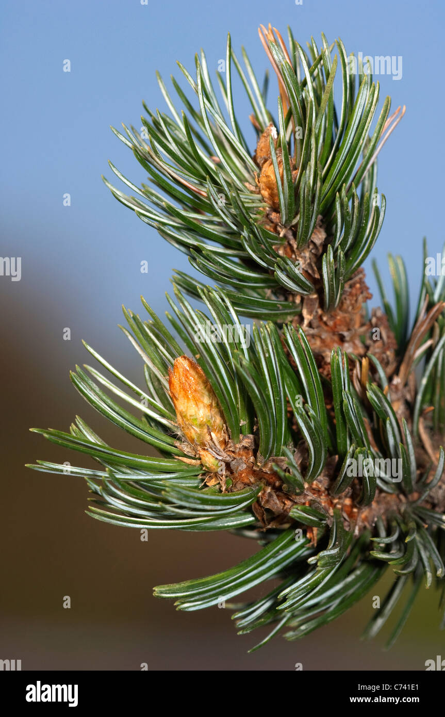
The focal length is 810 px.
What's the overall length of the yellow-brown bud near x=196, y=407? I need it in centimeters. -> 1.1
